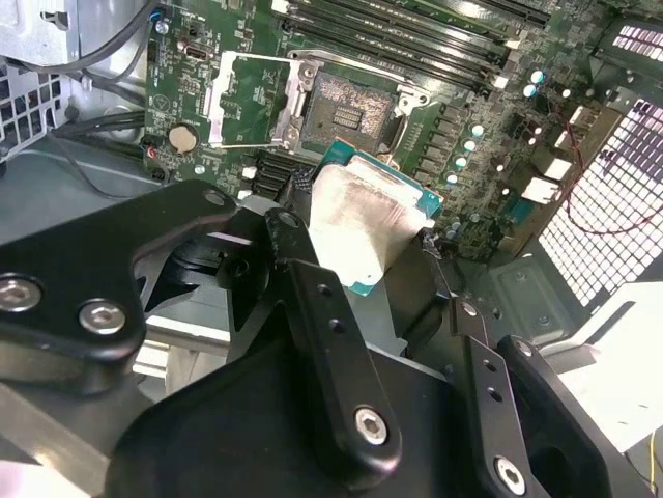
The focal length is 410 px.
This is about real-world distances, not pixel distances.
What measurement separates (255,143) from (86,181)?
124 millimetres

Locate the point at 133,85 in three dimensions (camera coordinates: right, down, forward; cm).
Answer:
(-14.6, -12.0, 30.3)

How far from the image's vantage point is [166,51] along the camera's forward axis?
27.6cm

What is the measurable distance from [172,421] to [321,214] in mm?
96

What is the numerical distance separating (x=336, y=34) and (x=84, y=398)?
26.4cm

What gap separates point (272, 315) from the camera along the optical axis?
9.1 centimetres

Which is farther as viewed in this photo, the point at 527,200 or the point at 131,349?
the point at 527,200

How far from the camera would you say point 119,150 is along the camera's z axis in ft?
1.087

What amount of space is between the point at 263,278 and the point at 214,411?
0.048 metres

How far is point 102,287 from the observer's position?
0.065 metres

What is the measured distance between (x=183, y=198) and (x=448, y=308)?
0.077 metres

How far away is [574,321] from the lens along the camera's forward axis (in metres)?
0.253

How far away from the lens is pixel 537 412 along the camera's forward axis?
0.098 meters

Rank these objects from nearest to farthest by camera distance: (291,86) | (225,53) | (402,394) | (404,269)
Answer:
1. (402,394)
2. (404,269)
3. (225,53)
4. (291,86)

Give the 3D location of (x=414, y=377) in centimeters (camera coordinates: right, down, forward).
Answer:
(1.8, 2.7, 8.6)

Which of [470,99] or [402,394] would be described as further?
[470,99]

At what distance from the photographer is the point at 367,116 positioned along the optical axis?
0.964 ft

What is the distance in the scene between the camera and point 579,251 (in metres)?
0.267

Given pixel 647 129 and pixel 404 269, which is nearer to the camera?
pixel 404 269

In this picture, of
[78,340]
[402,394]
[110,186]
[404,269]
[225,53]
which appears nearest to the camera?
[78,340]

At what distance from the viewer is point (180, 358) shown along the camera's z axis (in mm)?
422

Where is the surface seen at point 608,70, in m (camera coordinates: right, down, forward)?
(0.185, -0.117, 0.269)

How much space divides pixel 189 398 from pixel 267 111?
26.7 centimetres
